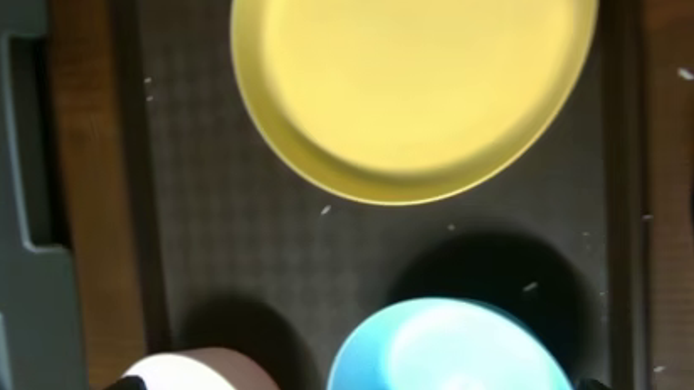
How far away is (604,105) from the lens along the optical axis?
9.88 inches

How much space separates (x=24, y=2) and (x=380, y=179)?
0.922 ft

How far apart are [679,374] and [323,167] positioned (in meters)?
0.202

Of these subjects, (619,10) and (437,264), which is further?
(437,264)

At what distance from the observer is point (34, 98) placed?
0.388 meters

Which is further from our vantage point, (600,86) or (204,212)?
(204,212)

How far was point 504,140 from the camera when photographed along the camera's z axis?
0.265 m

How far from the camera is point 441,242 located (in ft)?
0.938

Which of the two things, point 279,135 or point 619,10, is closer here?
point 619,10

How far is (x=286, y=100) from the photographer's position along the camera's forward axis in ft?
1.025

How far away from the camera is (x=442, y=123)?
0.279 m

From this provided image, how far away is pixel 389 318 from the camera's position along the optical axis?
27.8cm

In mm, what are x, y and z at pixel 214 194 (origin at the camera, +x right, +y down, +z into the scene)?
(-83, 0, 343)

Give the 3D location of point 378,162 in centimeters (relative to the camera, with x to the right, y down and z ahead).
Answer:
(1.7, -1.7, 29.4)

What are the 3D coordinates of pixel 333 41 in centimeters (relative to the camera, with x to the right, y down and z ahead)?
(-0.7, -8.3, 30.0)

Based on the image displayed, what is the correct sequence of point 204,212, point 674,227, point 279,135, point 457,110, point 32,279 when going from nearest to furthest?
point 674,227, point 457,110, point 279,135, point 204,212, point 32,279

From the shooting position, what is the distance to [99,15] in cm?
37.2

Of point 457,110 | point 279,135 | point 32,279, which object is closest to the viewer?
point 457,110

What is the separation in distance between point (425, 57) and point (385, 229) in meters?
0.092

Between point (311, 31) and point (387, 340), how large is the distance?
0.173m

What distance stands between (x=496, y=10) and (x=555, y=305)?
0.477 feet

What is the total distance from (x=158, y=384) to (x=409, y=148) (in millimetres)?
213

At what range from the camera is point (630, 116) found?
24.7 cm
